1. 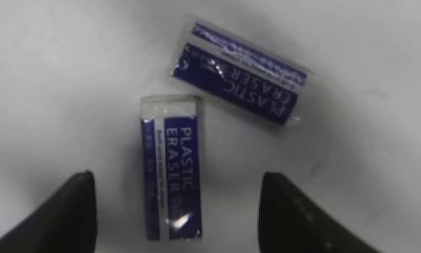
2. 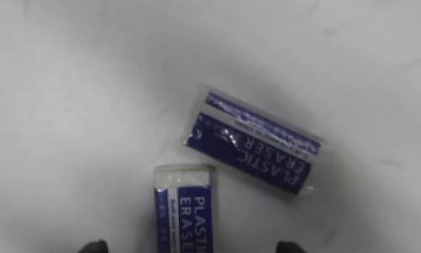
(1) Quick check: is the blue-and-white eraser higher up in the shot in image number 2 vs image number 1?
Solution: no
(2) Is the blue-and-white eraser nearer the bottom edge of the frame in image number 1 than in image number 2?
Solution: no
